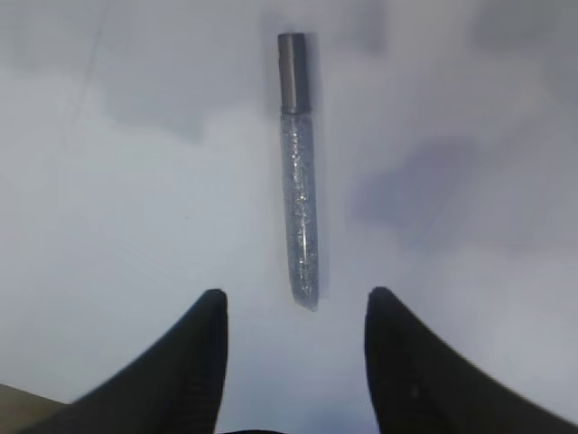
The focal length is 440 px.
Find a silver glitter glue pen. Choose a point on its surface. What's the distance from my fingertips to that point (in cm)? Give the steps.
Where the fingertips would meet: pixel (297, 319), depth ~ 12.0 cm
Silver glitter glue pen: pixel (300, 210), depth ~ 20.6 cm
Forward = object depth - fingertip depth = 20.6 - 12.0 = 8.6 cm
Right of the fingertips ~ 0.3 cm
Down from the fingertips ~ -2.8 cm
Distance = sqrt(forward**2 + right**2 + down**2) = sqrt(8.6**2 + 0.3**2 + (-2.8)**2) = 9.0 cm
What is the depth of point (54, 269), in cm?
21.6
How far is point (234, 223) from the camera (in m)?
0.217
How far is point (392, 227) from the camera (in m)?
0.224
